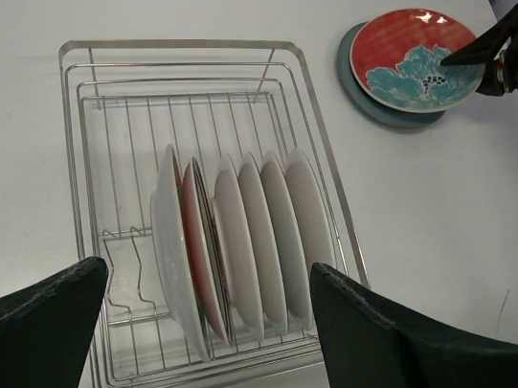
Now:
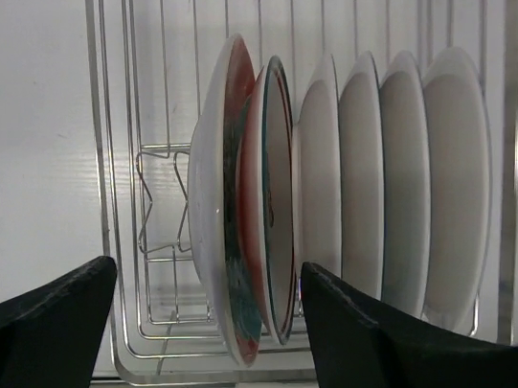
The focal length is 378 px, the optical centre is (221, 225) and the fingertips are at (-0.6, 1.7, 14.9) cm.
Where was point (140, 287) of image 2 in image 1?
[103, 351]
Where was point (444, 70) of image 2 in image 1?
[292, 160]
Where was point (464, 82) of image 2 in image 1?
[303, 166]
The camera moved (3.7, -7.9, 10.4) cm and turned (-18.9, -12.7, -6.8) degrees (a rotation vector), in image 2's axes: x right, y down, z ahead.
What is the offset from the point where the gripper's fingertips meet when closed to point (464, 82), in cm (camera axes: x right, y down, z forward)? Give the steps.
Match in image 1: (303, 166)
Lens distortion: small
Corrected for the turn = (303, 166) rotated by (18.9, 12.7, 6.8) degrees = (430, 33)
Disparity in y = 33 - 82 = -49 px
Pixels from centre = 33 - 225 = -192 px
Depth = (focal length * move down - pixels from centre * move ahead) / disparity = (378 * (-7.9) - (-192) * 10.4) / (-49) = (-2986.2 - (-1996.8)) / (-49) = -989.4 / (-49) = 20.2 cm
Right of the camera ~ 13.2 cm
Down from the camera ~ -7.8 cm
From the fingertips = (right, down, depth) - fingertips = (13.2, -7.8, 20.2) - (-0.6, 1.7, 14.9) = (13.8, -9.5, 5.3) cm
Between the fingers? no
